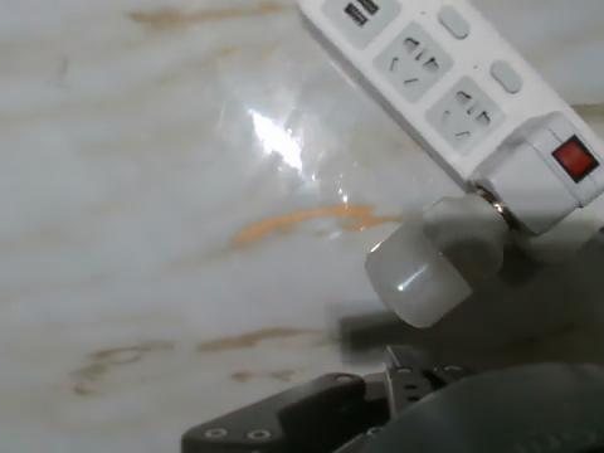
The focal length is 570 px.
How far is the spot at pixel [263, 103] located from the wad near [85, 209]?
I can't find the wad in this picture.
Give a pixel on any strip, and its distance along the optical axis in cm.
[428, 77], 32.2 cm
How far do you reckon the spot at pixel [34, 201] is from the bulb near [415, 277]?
I'd say 25.6 cm.
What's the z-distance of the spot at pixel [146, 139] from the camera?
It's about 36.9 cm away.
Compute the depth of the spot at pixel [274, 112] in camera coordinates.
Estimated at 36.2 cm.
